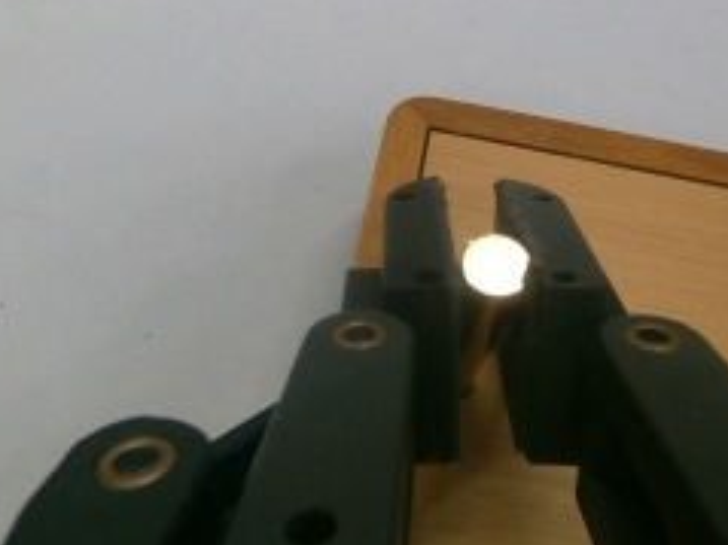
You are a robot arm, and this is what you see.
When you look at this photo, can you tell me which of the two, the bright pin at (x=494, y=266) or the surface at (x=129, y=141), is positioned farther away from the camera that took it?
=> surface at (x=129, y=141)
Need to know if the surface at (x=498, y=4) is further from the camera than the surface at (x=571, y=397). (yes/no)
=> yes
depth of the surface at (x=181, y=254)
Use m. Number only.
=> 0.150
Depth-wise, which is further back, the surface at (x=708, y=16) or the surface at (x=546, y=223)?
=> surface at (x=708, y=16)
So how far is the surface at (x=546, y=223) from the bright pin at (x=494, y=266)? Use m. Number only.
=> 0.013
